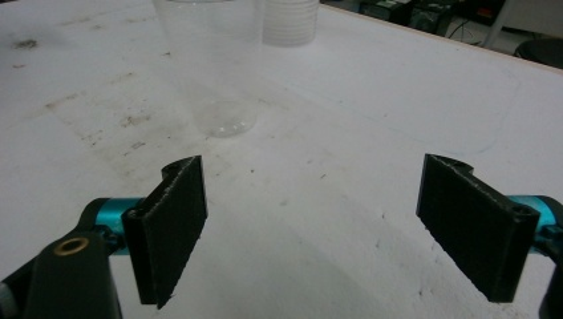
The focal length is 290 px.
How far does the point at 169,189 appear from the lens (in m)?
0.075

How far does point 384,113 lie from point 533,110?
0.422 feet

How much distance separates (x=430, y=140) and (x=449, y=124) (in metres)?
0.030

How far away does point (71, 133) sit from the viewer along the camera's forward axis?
0.673ft

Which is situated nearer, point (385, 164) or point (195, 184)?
point (195, 184)

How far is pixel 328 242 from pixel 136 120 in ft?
0.550

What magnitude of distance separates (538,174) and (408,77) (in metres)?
0.133

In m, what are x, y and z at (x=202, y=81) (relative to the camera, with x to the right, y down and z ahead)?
(-0.050, -0.049, 0.182)

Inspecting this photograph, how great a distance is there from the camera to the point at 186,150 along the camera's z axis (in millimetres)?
196

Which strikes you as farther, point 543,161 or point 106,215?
point 543,161

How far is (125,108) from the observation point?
22.9 cm

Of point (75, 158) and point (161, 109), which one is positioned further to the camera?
point (161, 109)

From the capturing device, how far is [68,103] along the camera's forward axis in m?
0.232

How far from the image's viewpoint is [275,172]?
0.184m

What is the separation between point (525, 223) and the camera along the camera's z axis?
0.203 feet

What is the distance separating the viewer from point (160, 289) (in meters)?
0.065

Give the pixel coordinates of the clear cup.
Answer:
(214, 65)

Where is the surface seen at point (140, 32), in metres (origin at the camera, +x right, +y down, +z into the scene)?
(-0.167, -0.149, 0.339)
